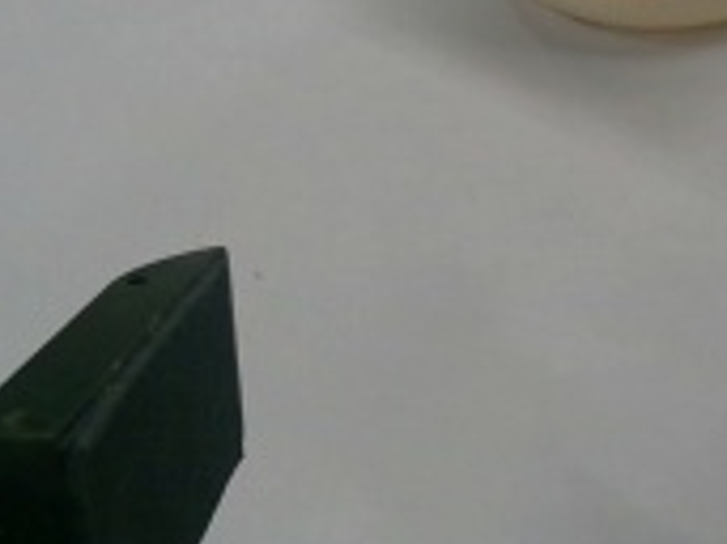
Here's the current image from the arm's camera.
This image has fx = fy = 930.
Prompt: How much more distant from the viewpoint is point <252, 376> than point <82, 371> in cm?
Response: 11.6 cm

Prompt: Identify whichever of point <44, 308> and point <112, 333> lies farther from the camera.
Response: point <44, 308>

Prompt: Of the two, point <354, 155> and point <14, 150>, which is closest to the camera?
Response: point <354, 155>

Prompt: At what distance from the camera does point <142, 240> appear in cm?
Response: 22.7 cm

